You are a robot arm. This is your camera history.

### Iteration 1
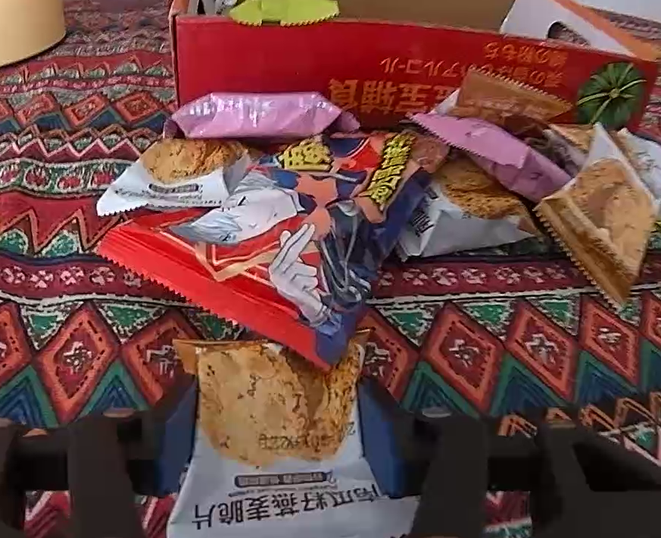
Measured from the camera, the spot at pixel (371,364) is 0.20 m away.
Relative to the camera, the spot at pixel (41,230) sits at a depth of 0.24 m.
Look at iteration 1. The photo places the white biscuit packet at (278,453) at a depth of 0.15 m.

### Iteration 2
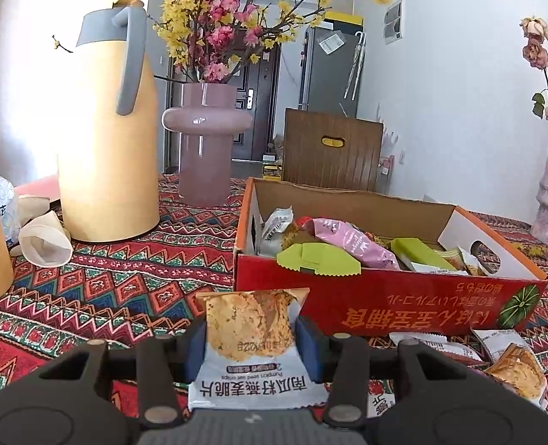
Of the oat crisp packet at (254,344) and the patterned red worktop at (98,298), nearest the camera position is the oat crisp packet.
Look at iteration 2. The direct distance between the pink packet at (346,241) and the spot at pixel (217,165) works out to 0.31 m.
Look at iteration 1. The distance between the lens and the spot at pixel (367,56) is 0.30 m.
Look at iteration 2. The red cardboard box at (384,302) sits 0.22 m from the camera.
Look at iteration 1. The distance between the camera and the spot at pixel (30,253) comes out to 0.22 m.
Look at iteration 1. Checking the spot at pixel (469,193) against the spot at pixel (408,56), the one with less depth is the spot at pixel (469,193).
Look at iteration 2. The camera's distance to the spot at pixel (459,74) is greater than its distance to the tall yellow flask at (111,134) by 0.91 m.
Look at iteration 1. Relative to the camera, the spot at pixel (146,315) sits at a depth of 0.20 m.
